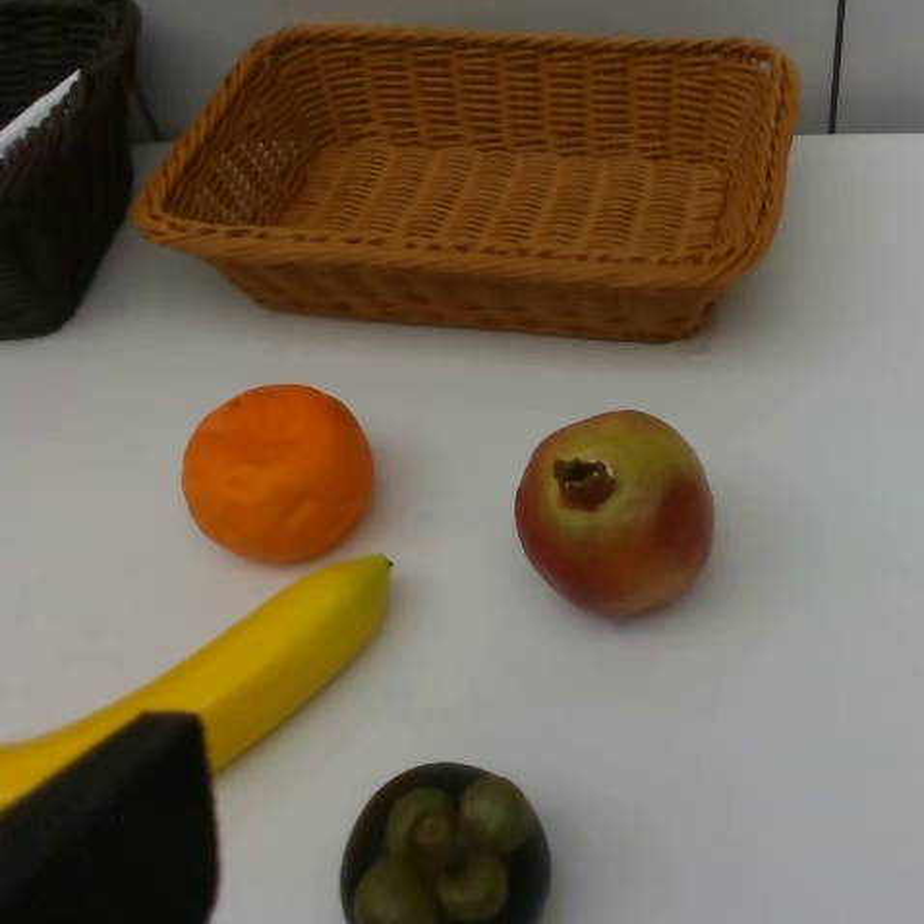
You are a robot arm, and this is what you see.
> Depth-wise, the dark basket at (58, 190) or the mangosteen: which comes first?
the mangosteen
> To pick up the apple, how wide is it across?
70 mm
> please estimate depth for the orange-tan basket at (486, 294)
535 mm
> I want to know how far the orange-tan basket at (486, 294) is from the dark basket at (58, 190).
226 mm
